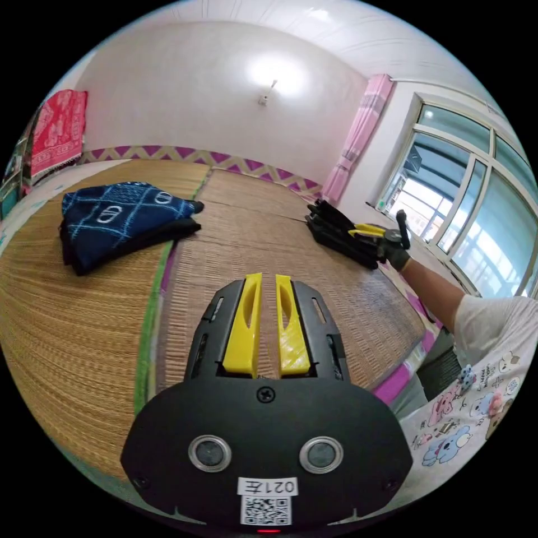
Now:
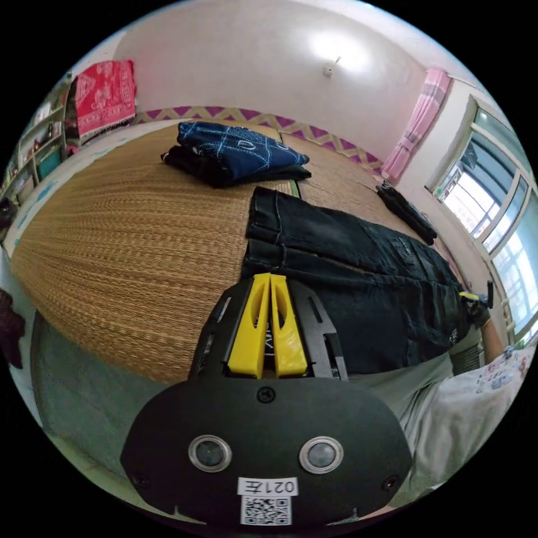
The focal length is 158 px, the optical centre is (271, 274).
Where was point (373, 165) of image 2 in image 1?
[313, 190]
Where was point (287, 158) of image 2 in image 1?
[160, 216]
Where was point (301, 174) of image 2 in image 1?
[187, 228]
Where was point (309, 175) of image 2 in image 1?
[197, 227]
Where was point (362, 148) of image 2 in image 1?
[300, 175]
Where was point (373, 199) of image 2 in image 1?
[300, 233]
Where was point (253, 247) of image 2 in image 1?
moved
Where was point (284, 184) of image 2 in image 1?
[159, 249]
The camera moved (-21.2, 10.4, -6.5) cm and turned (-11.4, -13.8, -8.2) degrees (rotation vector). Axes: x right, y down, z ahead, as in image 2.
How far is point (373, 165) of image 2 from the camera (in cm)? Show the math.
In image 1: (313, 190)
Lens distortion: too large to triangulate
Depth ≈ 160.0 cm
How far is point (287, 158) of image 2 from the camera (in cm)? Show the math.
In image 1: (160, 216)
Lens distortion: too large to triangulate
Depth ≈ 38.8 cm
